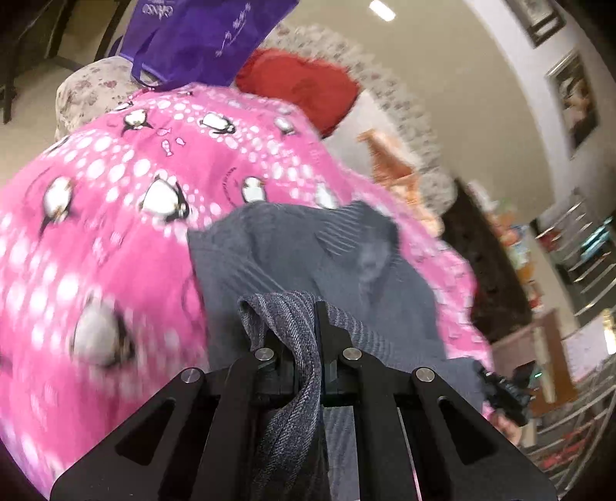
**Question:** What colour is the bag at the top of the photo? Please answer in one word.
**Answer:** Purple

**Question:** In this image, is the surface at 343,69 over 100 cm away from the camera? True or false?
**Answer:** False

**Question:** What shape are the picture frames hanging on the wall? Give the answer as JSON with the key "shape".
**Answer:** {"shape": "rectangular"}

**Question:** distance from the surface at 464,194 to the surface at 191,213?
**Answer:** The straight-line distance between the surface at 464,194 and the surface at 191,213 is 149.6 cm.

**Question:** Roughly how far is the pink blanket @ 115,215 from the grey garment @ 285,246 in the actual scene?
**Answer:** The straight-line distance between the pink blanket @ 115,215 and the grey garment @ 285,246 is 16.9 cm.

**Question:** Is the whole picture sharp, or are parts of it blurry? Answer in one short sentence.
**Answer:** Parts of the picture are blurry, especially towards the edges.

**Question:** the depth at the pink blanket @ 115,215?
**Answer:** The range from the camera to the pink blanket @ 115,215 is 15.2 cm.

